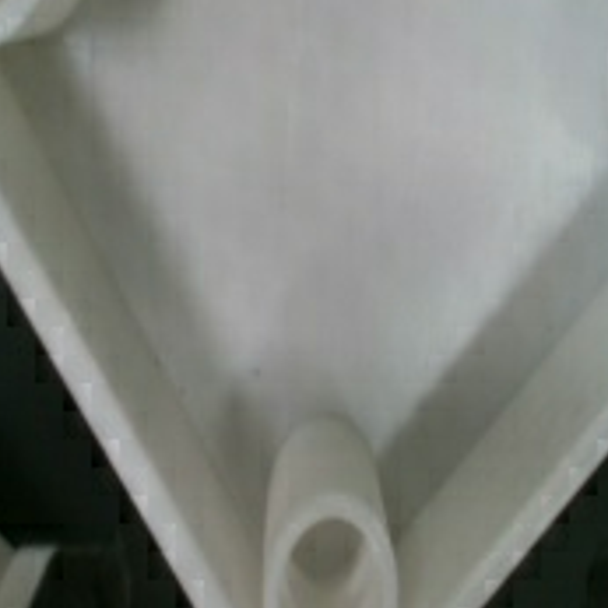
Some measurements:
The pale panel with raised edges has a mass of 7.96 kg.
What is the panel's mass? 7.96 kg
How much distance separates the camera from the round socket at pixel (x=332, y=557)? About 165 millimetres
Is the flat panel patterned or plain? Plain, with soft shadows
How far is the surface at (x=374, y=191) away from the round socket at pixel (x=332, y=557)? About 63 millimetres
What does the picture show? A close-up of a pale, flat panel with raised edges meeting towards a corner and a hollow round post near that corner, against a dark background.
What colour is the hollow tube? The hollow tube is off-white.
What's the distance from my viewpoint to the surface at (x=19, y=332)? About 147 millimetres
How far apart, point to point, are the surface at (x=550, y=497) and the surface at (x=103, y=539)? About 122 millimetres
